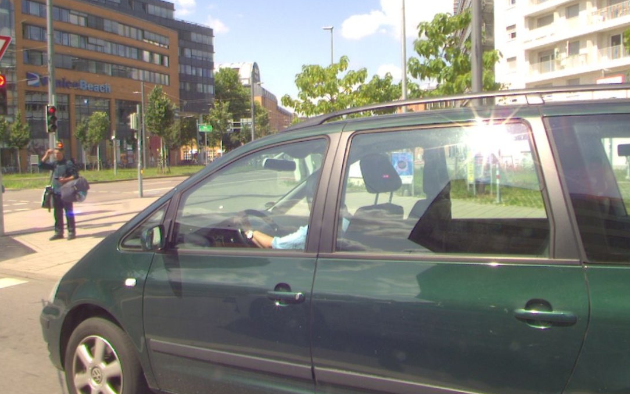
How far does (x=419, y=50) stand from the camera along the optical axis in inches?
740

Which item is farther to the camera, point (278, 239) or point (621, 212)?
point (278, 239)

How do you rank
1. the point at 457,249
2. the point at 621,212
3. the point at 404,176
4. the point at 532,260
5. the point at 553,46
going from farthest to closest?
1. the point at 553,46
2. the point at 457,249
3. the point at 532,260
4. the point at 404,176
5. the point at 621,212

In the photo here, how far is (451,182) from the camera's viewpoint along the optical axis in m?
3.14

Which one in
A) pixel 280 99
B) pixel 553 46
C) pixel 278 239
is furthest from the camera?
pixel 553 46

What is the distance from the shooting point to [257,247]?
3.50 meters

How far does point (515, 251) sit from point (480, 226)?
26 cm

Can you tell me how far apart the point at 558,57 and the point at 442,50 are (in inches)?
1188

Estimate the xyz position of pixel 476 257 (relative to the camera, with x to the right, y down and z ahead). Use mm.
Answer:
(1053, 378, 3754)

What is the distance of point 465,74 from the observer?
19462 mm

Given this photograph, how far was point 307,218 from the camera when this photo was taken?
4.25 m

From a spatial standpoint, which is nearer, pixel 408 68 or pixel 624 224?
pixel 624 224

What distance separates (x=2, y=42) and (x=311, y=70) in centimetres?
1770

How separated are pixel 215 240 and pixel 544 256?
195 centimetres

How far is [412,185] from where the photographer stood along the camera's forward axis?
2701mm

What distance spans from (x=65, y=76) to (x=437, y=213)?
84.5 m

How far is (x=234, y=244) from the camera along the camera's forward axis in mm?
3414

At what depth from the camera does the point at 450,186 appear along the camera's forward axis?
3.23m

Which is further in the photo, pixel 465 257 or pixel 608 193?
pixel 465 257

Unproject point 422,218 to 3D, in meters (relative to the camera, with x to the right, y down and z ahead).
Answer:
(0.56, 0.11, 2.99)

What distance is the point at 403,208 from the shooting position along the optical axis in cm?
277

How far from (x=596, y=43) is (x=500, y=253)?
44830 mm

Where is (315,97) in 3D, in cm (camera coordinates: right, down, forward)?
(2, -465, 2755)
